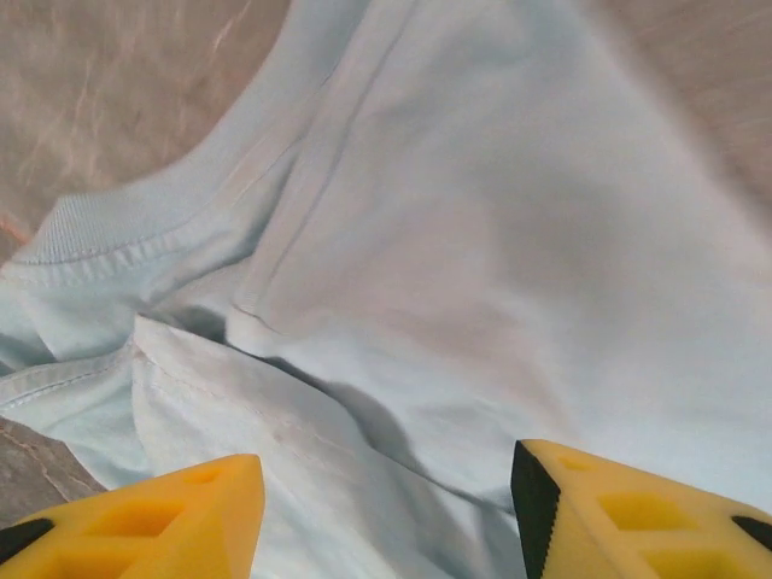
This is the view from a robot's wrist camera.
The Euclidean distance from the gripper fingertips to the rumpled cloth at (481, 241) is 3.1 in.
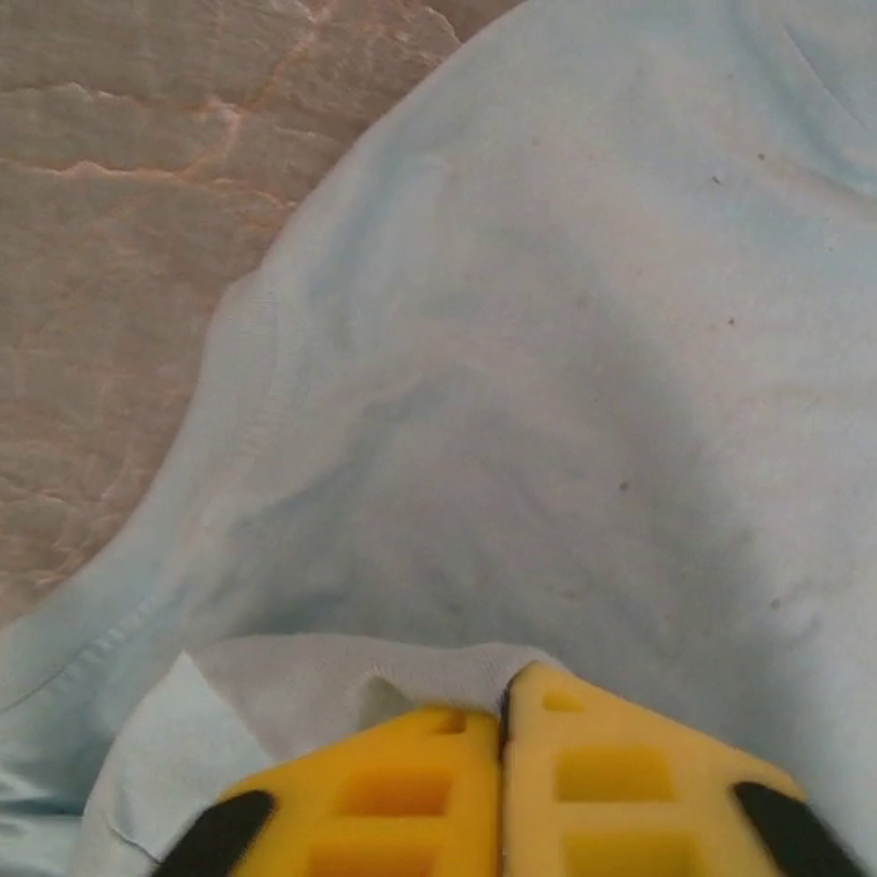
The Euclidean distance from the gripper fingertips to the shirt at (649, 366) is 5.0 in.
